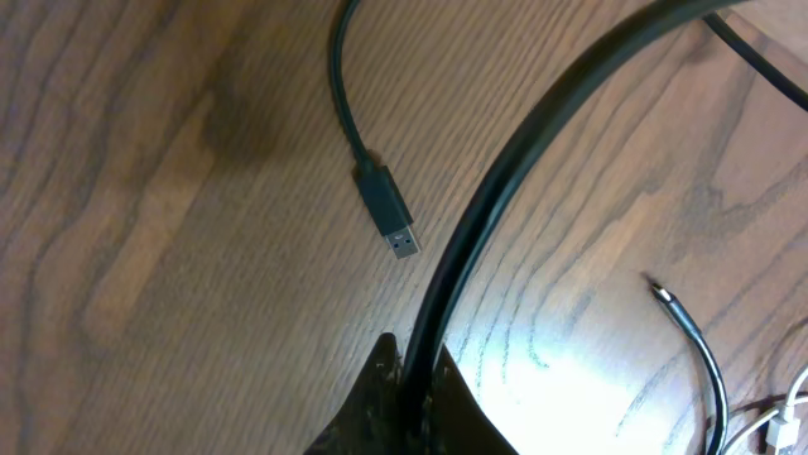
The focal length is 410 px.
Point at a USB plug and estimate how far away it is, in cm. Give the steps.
Pixel: (380, 194)
Edges: (369, 171), (410, 255)
Size in pixels = √((410 - 369)² + (255 - 171)²) = 93 px
Physical size ≈ 4.2 cm
Distance = focal length × physical size / size in pixels = 410 × 4.2 / 93 = 18.5 cm
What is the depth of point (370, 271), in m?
0.18
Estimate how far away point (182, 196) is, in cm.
17.5
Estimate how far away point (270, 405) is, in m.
0.19
